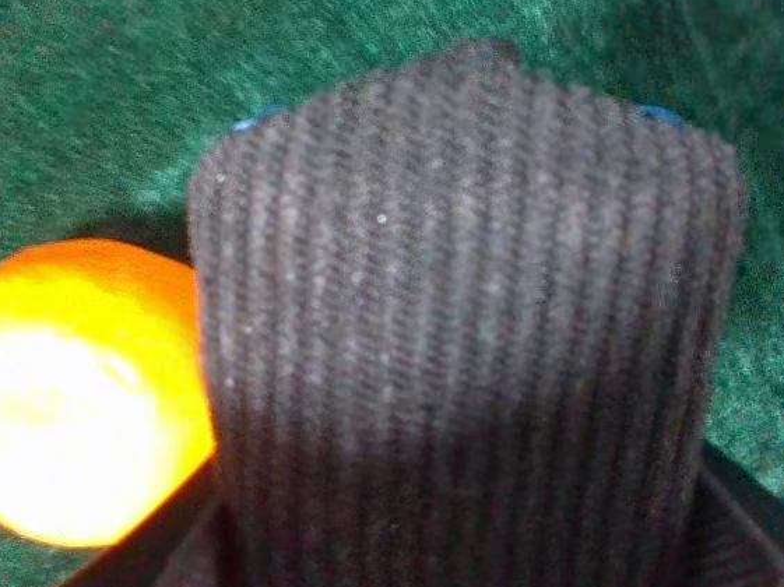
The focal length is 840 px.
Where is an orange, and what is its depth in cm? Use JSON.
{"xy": [92, 410], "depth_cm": 18.7}
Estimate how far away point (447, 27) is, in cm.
22.0
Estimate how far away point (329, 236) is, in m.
0.078
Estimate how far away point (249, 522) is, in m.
0.093
